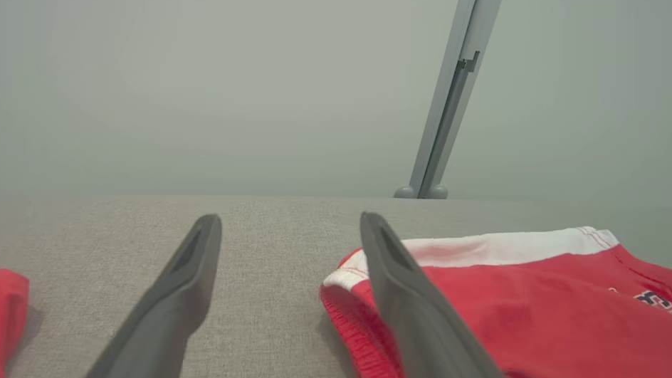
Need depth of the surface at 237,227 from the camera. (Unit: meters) Roughly 0.312 m
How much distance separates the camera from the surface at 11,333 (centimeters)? Roughly 16.3 cm
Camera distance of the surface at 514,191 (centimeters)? Roughly 80.3 cm
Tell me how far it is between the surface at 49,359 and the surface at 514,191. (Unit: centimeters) Roughly 84.0 cm
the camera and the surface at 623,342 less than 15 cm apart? No
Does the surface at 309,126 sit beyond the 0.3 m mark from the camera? Yes
